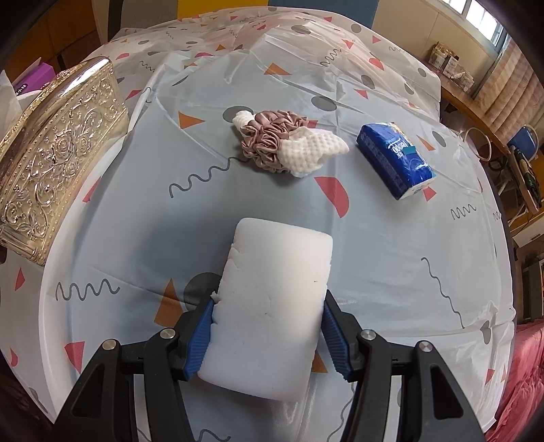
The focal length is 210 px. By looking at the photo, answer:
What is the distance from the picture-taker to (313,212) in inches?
5.88

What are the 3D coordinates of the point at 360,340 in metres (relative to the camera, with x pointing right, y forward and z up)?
(0.039, 0.074, -0.043)

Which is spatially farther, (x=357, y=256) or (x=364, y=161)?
(x=364, y=161)

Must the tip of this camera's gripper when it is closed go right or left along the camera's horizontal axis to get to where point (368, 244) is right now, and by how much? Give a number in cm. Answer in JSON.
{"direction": "right", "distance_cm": 7.4}

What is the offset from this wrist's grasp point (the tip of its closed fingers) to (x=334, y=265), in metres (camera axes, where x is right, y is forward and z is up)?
(0.044, 0.006, 0.018)

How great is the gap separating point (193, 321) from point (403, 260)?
0.505 ft

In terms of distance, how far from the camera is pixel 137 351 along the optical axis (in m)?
0.067

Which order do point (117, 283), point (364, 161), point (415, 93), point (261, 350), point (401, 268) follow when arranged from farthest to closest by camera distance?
1. point (415, 93)
2. point (364, 161)
3. point (401, 268)
4. point (117, 283)
5. point (261, 350)

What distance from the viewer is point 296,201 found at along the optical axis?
5.98 inches

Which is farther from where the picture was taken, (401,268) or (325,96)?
(325,96)

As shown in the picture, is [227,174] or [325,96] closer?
[227,174]

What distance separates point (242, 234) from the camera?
0.120 metres

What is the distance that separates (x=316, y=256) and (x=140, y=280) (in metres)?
0.113

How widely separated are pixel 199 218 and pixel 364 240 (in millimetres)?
121

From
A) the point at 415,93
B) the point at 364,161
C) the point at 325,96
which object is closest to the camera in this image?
the point at 364,161

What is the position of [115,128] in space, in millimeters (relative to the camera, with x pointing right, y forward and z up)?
(-148, 142, 105)

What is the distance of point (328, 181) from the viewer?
161mm

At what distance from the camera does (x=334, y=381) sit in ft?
0.344

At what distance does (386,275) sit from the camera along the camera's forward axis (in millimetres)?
135

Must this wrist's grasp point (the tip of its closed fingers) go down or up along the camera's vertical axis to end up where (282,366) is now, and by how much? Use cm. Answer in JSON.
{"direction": "down", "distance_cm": 2.9}

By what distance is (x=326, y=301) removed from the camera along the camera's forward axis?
10.6 centimetres

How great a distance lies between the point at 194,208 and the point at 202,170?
3.5cm

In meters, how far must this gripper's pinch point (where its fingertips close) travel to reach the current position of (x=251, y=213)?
0.057

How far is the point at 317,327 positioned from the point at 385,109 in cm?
29.1

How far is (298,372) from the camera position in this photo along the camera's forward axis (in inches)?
3.58

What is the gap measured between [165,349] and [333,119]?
0.795ft

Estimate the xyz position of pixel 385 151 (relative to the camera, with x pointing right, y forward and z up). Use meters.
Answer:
(0.104, 0.152, 0.076)
